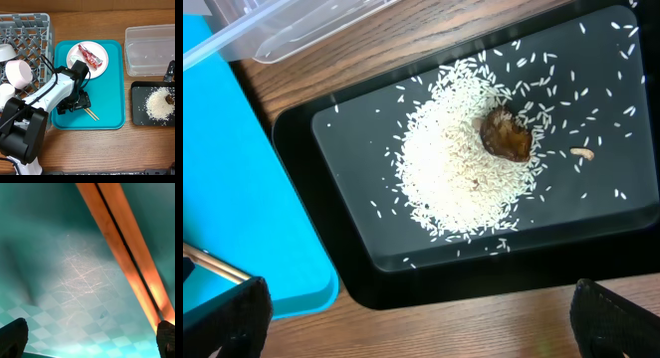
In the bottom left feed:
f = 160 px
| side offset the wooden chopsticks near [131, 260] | 2 cm to the right |
